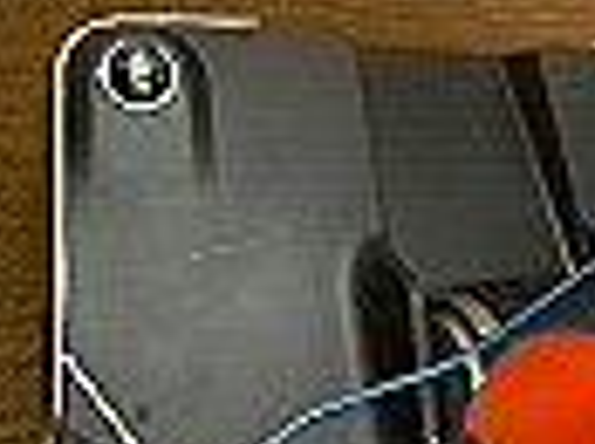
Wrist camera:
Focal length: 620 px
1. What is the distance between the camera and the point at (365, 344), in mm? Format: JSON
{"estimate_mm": 443}
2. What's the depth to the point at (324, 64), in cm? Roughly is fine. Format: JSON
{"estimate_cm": 51}
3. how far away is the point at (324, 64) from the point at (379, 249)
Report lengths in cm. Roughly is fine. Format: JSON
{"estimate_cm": 16}
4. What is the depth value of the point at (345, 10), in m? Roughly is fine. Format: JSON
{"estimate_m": 0.67}
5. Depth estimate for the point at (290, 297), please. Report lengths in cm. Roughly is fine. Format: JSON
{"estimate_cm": 45}
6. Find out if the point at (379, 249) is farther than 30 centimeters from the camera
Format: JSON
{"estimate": true}
